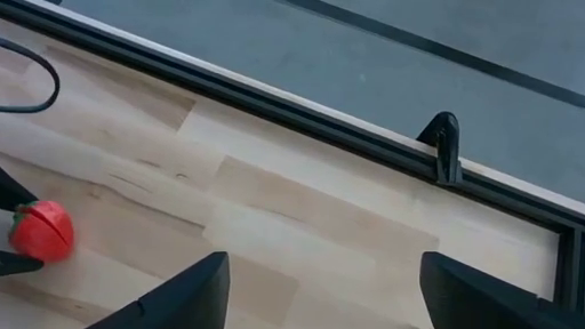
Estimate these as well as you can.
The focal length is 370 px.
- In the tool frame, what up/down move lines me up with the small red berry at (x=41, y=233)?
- Down by 0.069 m.
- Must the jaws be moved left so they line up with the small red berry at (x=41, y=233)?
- Yes.
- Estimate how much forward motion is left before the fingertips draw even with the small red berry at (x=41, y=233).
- 0.171 m.
